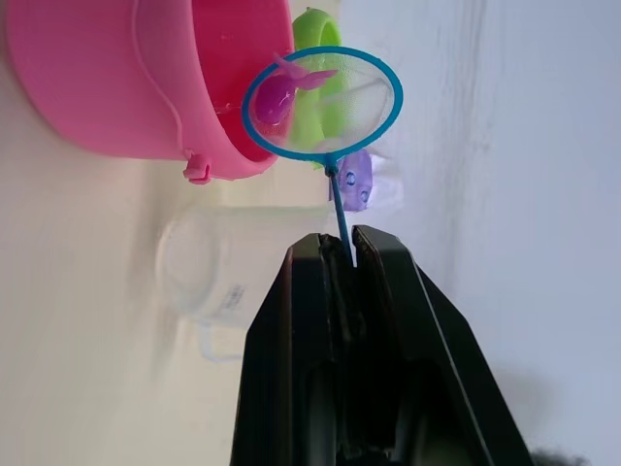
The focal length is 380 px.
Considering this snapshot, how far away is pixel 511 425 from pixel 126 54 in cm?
14.4

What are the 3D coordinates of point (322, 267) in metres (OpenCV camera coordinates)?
(0.002, 0.007, 0.070)

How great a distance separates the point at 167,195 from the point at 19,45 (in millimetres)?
120

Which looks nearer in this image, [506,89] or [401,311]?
[401,311]

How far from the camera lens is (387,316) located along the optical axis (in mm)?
62

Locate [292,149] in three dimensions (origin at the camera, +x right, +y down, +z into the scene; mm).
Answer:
(-8, -33, 156)

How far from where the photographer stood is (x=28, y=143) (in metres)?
0.16

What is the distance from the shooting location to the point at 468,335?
2.44 inches

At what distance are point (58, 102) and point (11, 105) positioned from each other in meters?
0.02

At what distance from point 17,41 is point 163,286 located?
0.15 metres

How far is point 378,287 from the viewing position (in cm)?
6.6

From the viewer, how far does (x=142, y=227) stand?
0.23 m

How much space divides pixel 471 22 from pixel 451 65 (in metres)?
0.07

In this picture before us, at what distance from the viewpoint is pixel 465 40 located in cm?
65.8

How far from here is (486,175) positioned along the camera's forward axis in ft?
2.29

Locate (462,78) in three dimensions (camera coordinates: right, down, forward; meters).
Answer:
(0.269, -0.269, 0.671)

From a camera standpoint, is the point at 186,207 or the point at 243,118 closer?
the point at 243,118

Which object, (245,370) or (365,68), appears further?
(365,68)

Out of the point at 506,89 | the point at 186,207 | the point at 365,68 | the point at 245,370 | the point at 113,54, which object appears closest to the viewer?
the point at 245,370

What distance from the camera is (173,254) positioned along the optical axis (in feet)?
0.80

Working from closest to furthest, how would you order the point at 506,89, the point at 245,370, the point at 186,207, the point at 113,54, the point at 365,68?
1. the point at 245,370
2. the point at 113,54
3. the point at 365,68
4. the point at 186,207
5. the point at 506,89

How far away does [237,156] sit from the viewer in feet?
0.53

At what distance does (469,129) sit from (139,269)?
634 mm
